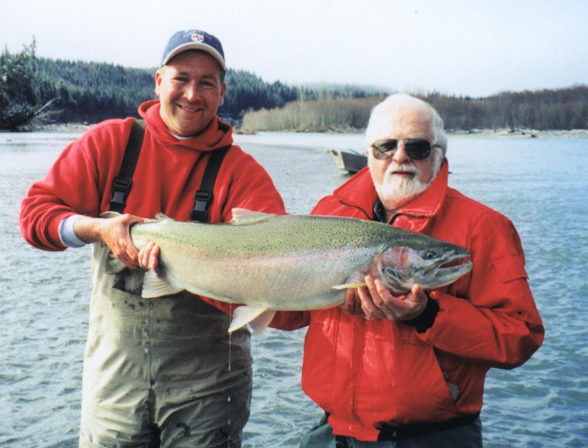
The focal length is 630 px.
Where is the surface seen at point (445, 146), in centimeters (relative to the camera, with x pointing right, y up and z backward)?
(84, 43, -350)

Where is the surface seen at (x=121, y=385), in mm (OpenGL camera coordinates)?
(-958, -897, -3517)

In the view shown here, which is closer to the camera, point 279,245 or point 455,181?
point 279,245

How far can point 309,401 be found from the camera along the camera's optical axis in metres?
6.75

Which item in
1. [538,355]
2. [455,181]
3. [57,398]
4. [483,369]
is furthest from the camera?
[455,181]

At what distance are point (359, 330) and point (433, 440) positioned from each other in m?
0.63

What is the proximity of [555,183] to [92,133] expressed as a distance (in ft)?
95.1

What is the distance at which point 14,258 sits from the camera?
475 inches

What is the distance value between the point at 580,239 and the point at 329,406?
14142 mm

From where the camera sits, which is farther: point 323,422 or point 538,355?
point 538,355

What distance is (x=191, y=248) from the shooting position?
345 centimetres

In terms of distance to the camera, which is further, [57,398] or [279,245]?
[57,398]

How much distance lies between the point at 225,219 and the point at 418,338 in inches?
51.6

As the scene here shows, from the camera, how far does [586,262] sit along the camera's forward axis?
13089 mm

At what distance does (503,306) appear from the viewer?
2977 mm

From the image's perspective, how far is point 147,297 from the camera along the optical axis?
3.42m

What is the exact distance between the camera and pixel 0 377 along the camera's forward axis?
22.3 ft

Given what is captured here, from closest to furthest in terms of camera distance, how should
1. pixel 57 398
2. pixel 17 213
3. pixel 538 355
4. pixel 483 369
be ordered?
pixel 483 369 < pixel 57 398 < pixel 538 355 < pixel 17 213

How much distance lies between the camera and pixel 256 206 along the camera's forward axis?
360 centimetres

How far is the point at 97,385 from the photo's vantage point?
11.7 ft

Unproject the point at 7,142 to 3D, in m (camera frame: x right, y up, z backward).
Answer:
(-23.29, 6.61, -51.36)

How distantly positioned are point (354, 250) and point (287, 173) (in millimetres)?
28982

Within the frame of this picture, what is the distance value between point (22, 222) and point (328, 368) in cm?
183
